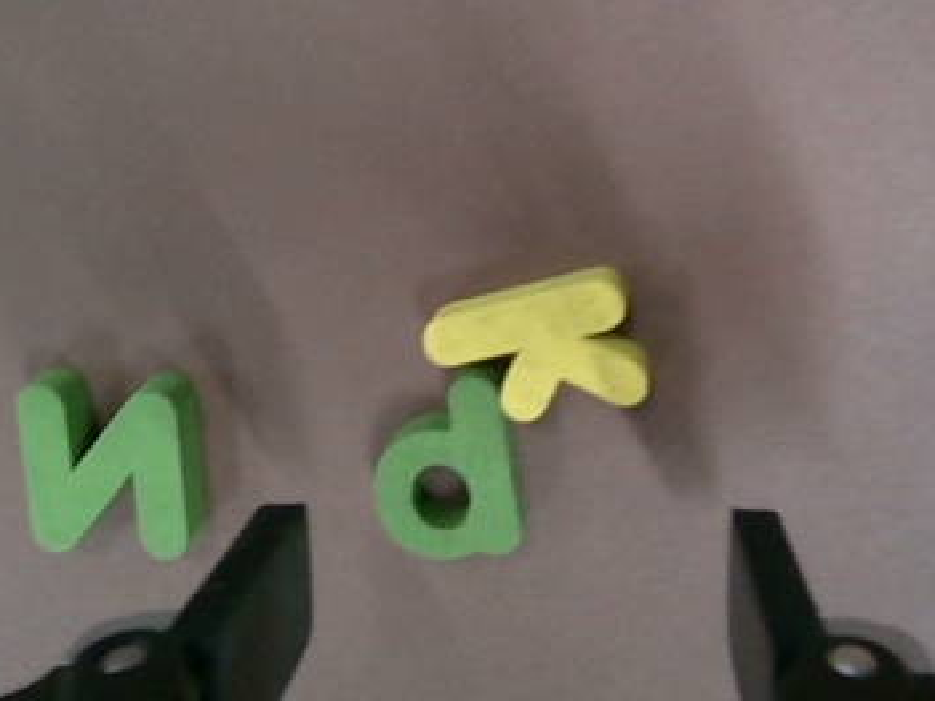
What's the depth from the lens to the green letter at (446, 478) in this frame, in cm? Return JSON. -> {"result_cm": 17.9}
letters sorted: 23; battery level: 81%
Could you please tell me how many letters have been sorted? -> 23 letters
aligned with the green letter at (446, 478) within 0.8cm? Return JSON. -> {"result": false}
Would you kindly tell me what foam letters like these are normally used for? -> They are normally used to help children learn the alphabet and spelling.
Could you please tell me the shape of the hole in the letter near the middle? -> Round
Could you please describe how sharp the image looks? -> Slightly soft and grainy
